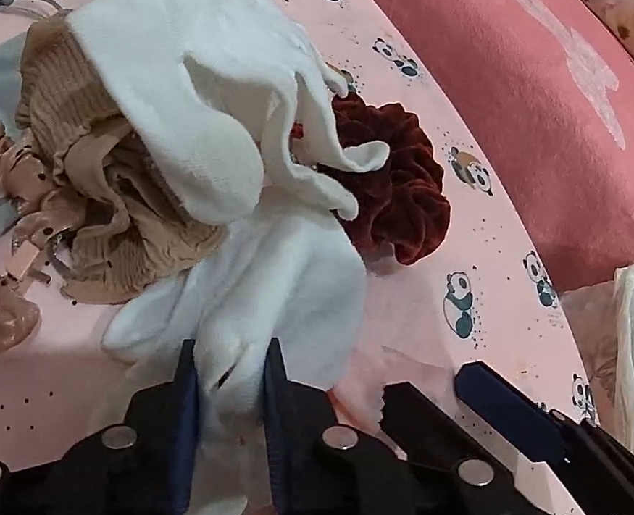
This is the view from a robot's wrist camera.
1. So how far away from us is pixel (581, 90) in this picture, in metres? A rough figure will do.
Approximately 0.34 m.
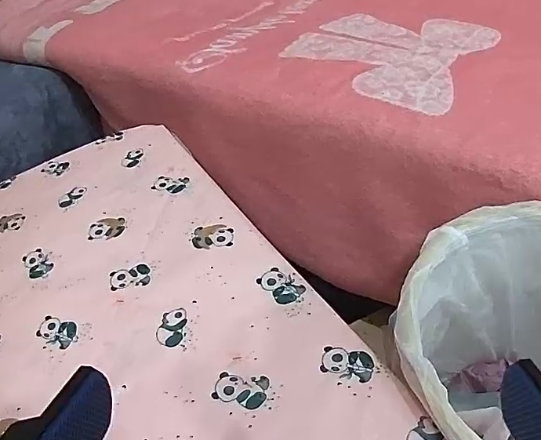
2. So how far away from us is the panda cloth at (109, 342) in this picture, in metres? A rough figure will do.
Approximately 0.32 m.
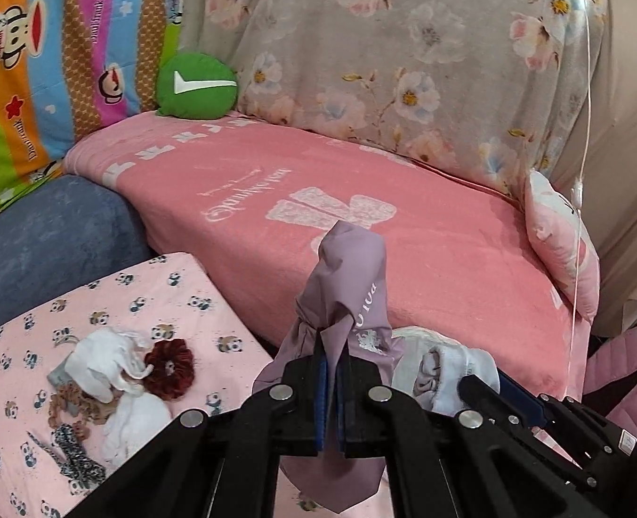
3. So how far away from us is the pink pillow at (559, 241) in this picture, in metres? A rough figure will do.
Approximately 0.51 m.
